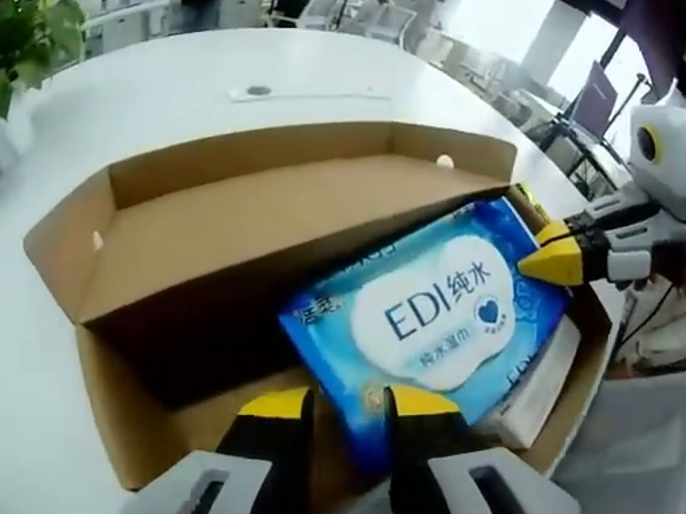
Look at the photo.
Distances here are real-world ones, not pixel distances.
How far do you reckon the spot at (264, 280) is from the spot at (413, 43)?
386.9 cm
Could you estimate how far the spot at (393, 233) is from the camera?
15.3 cm
Okay, the spot at (413, 43) versus the spot at (476, 38): which one's closer to the camera?
The spot at (413, 43)
